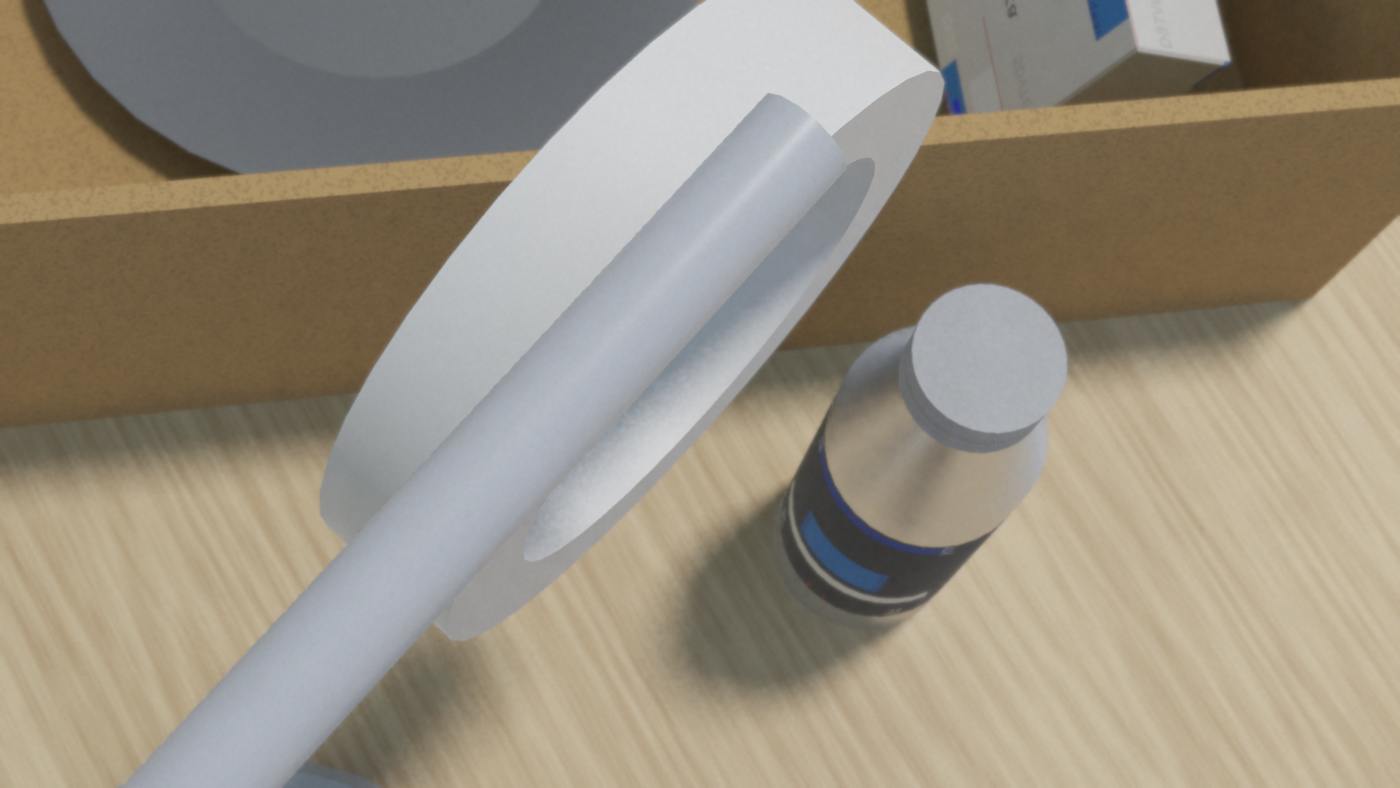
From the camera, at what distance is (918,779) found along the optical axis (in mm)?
500

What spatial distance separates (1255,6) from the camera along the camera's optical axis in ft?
1.822

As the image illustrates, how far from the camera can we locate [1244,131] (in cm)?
43.8

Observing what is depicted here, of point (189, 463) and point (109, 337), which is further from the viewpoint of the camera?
point (189, 463)

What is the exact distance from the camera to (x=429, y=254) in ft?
1.439

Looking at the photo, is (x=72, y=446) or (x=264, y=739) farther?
(x=72, y=446)

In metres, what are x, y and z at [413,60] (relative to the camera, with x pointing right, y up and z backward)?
(-0.075, 0.088, -0.540)

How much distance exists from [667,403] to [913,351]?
0.071 m

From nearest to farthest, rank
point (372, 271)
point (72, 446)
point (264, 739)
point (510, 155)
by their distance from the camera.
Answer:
point (264, 739), point (510, 155), point (372, 271), point (72, 446)

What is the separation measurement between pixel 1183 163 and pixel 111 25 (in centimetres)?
27.0

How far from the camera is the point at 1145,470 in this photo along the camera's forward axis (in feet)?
1.745

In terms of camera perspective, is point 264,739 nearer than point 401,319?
Yes

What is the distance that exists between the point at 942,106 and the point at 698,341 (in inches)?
9.52

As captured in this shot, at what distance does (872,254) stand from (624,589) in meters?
0.105

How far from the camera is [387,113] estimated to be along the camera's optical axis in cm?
52.8

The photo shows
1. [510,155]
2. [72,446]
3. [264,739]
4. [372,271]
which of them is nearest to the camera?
[264,739]

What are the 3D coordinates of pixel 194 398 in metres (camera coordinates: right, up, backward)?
(-0.124, -0.001, -0.503)

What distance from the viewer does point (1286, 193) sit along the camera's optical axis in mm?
476

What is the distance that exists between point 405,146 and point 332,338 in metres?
0.068

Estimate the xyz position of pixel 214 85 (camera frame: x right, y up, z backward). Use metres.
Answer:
(-0.124, 0.079, -0.524)

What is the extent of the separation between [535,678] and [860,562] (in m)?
0.092

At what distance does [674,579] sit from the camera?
1.671ft

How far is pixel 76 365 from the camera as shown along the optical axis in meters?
0.471
